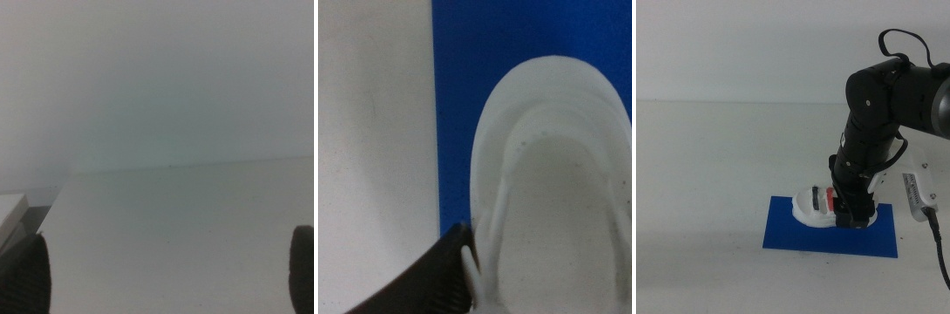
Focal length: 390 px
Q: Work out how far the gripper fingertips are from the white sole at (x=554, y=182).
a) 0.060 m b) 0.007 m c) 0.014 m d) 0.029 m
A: d
